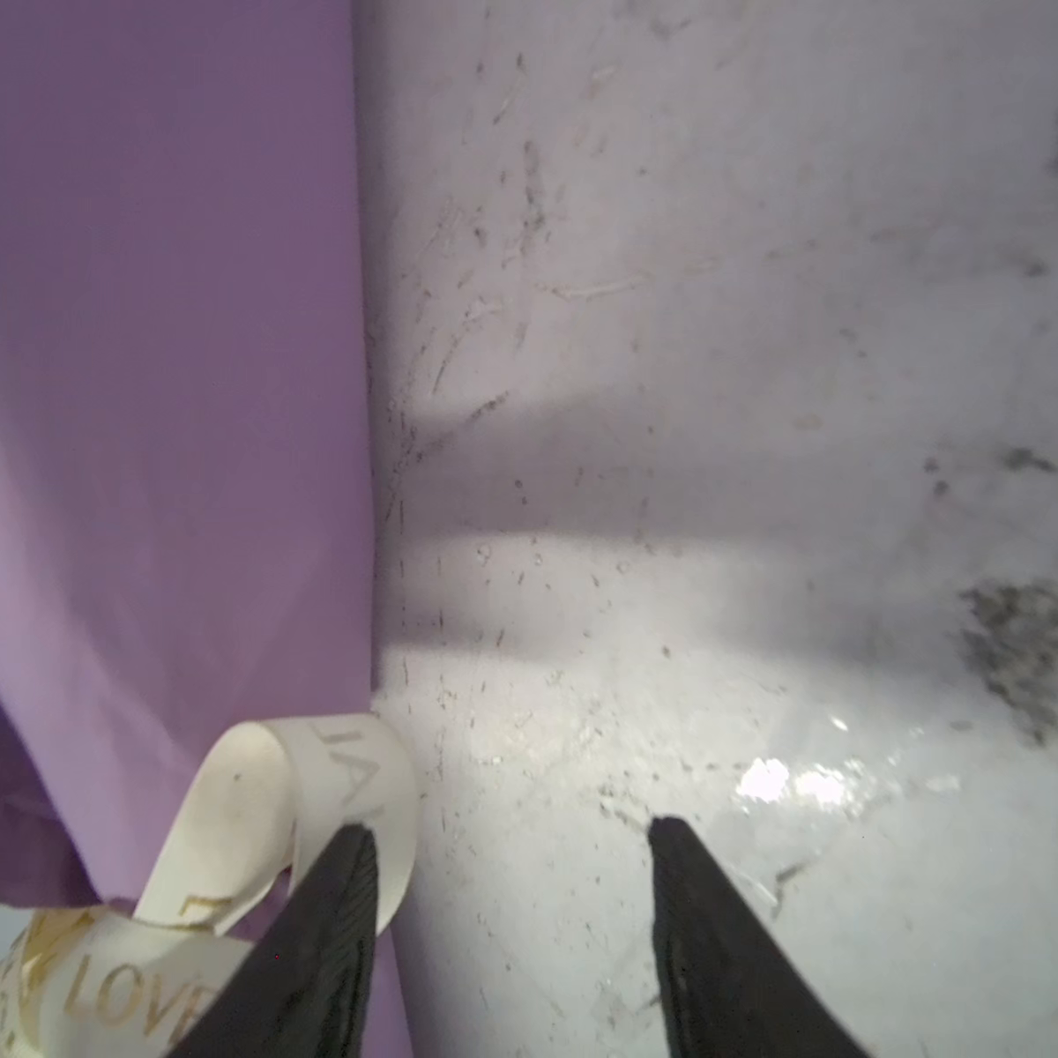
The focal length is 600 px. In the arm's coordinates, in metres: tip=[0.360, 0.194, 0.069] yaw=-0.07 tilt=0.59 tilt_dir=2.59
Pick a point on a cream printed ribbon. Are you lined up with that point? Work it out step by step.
Cream printed ribbon: pixel (100, 986)
Spot straight below the gripper: (608, 704)
Gap right in the image ≈ -0.081 m
Gap up in the image ≈ -0.047 m
Image right, in the arm's axes = (cos(yaw), sin(yaw)) = (cos(-0.07), sin(-0.07)) = (0.998, -0.070)
Image up, in the arm's axes = (-sin(yaw), cos(yaw)) = (0.070, 0.998)
Move = gap right × image right + gap up × image up = -0.081 × (0.998, -0.070) + (-0.047) × (0.070, 0.998) = (-0.084, -0.041) m
Goal = tip + move = (0.360, 0.194) + (-0.084, -0.041) = (0.276, 0.153) m
Distance to move = √((-0.084)² + (-0.041)²) = 0.093 m
Lined up (within 0.02 m)? 0.093 ≥ 0.02, so no
